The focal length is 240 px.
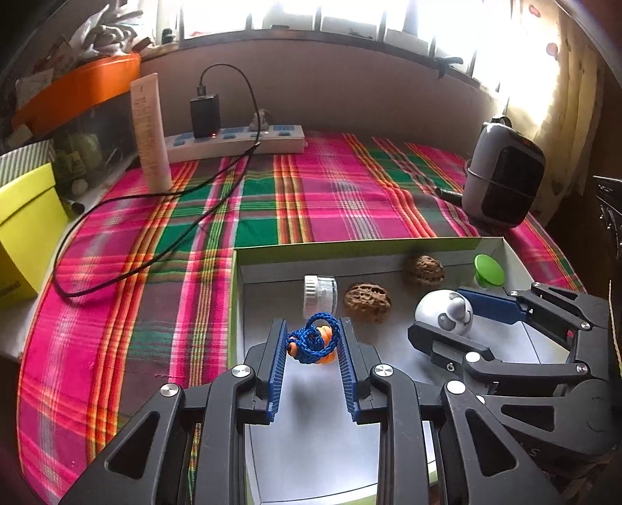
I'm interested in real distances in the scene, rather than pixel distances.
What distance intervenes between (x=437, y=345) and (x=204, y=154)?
1.181 ft

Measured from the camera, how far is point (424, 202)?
0.261 metres

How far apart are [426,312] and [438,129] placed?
55.6cm

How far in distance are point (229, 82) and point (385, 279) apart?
1.496ft

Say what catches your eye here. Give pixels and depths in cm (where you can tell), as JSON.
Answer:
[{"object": "power strip", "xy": [233, 142], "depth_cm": 29.8}, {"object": "pale tube", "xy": [149, 132], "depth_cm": 18.6}, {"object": "grey appliance", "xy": [505, 175], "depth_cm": 19.5}, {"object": "black charger", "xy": [205, 117], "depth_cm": 28.4}, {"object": "yellow box", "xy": [23, 233]}, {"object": "ribbed lid", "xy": [320, 295], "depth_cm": 13.4}]

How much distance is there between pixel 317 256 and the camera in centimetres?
15.6

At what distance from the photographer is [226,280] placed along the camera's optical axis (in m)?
0.166

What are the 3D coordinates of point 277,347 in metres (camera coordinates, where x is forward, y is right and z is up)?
(0.096, -0.014, -0.035)

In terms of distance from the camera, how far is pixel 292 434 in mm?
102

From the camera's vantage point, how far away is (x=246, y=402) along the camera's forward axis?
0.223 feet

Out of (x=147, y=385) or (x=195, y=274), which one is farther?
(x=195, y=274)

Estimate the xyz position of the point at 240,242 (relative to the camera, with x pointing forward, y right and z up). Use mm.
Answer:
(191, -58, 18)

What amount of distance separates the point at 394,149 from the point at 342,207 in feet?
0.833

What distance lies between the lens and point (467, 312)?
126 millimetres

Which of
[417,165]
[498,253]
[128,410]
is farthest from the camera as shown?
[417,165]

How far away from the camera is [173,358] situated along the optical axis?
0.406 feet

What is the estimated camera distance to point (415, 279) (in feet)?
0.523

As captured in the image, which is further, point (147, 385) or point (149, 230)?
point (149, 230)
